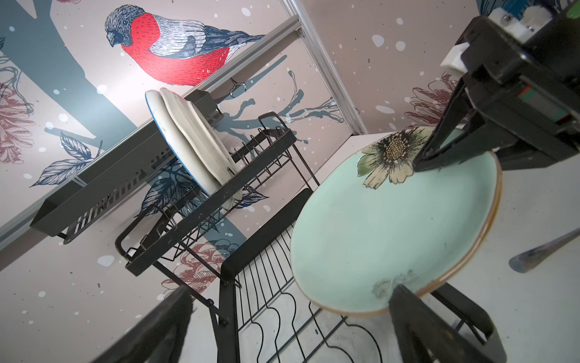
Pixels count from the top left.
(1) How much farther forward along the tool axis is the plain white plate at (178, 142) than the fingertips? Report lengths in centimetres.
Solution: About 17.1 cm along the axis.
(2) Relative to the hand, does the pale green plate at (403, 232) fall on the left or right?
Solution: The pale green plate at (403, 232)? right.
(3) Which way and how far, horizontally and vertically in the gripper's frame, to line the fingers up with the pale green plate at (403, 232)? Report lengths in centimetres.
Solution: It's 10.3 cm right and 3.4 cm down.
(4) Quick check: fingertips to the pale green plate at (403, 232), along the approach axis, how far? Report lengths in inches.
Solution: It's 3.1 in.
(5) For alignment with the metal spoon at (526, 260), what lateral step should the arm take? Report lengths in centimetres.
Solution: It's 27.0 cm right.
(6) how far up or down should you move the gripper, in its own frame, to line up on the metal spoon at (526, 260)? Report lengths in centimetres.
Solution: Move 9.3 cm down.
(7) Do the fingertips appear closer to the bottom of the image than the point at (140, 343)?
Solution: No.
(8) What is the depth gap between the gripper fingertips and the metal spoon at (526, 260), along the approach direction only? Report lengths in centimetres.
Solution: The metal spoon at (526, 260): 10.1 cm.
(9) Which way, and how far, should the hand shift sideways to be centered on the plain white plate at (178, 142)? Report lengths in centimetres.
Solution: 12.7 cm left, roughly.
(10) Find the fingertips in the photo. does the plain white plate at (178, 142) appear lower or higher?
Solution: In the photo, the plain white plate at (178, 142) appears higher than the fingertips.
